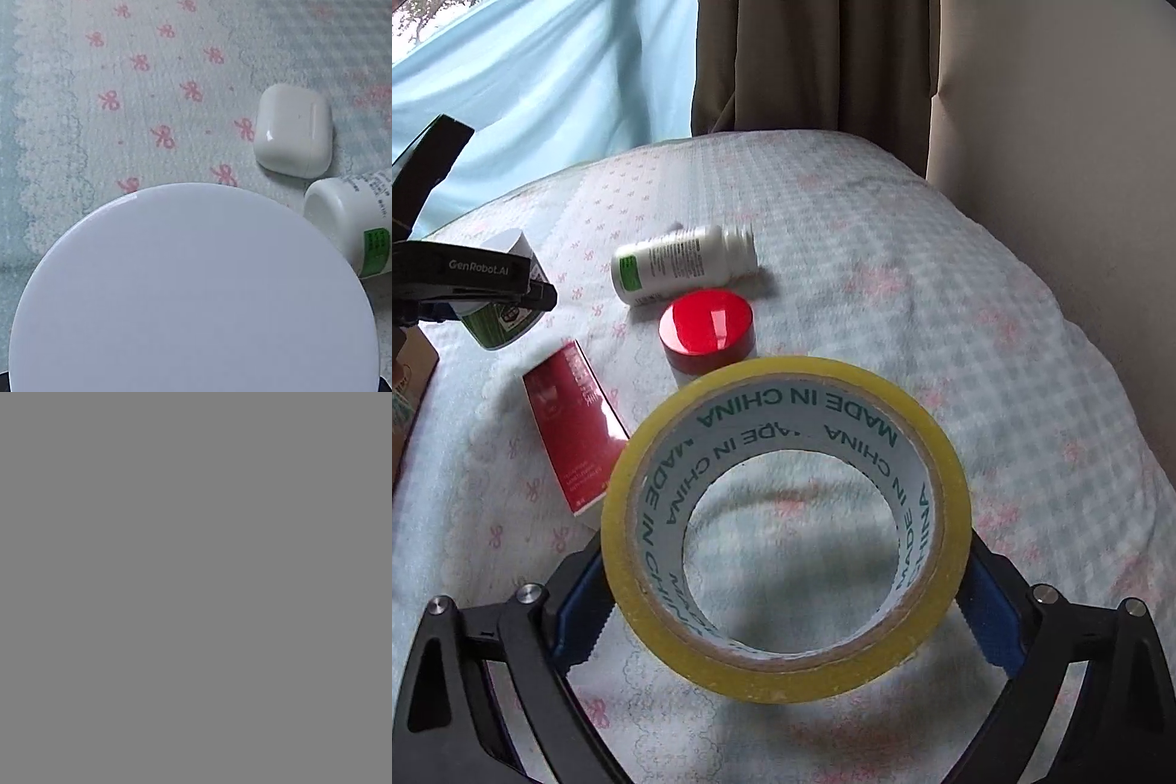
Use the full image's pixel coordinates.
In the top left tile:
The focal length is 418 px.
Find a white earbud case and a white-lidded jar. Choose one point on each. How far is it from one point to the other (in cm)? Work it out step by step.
White earbud case: pixel (293, 129), depth ~ 21.4 cm
White-lidded jar: pixel (195, 362), depth ~ 7.1 cm
Offset in the image plane ~ 9.3 cm
Depth offset = 21.4 - 7.1 = 14.3 cm
Total distance = sqrt(offset in the image plane**2 + depth offset**2) = sqrt(9.3**2 + 14.3**2) = 17.1 cm
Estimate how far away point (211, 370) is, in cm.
7.1
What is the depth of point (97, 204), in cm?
19.9
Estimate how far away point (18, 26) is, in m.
0.26
